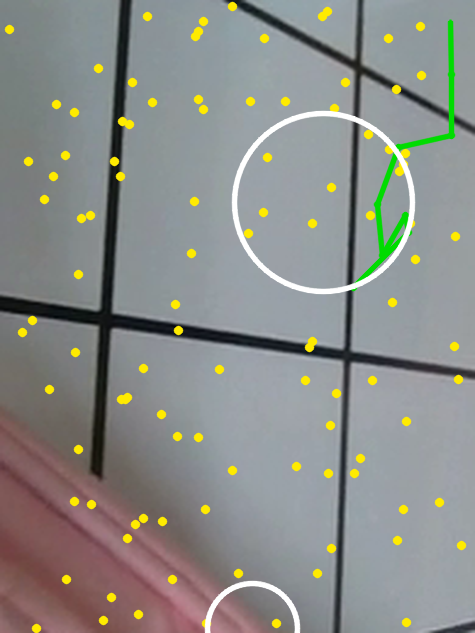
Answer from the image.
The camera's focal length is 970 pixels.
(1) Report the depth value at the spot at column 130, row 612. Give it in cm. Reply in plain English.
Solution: About 18.9 cm.
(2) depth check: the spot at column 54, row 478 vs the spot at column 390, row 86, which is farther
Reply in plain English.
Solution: That's the spot at column 390, row 86.
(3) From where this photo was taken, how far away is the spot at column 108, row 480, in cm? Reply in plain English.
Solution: Close to 24.5 cm.
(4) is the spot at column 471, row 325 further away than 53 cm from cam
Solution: Nope.
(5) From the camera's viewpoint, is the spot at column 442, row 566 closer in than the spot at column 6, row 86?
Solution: Nope.
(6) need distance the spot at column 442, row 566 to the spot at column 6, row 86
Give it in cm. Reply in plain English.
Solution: About 23.2 cm.
